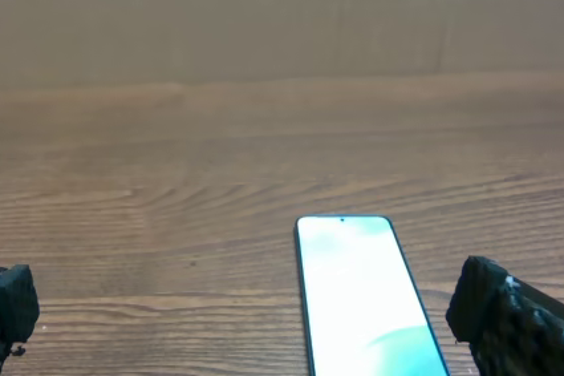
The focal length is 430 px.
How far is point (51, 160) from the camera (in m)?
0.455
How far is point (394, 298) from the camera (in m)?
0.287
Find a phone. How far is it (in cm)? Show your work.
Pixel: (368, 328)
Opposite edges: (303, 303), (417, 291)
Size in the image = sqrt((417 - 303)^2 + (303 - 291)^2) = 115 px
Real size ≈ 7.8 cm
Depth = focal length * real size / size in the image = 430 * 7.8 / 115 = 29.2 cm
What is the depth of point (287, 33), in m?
0.595
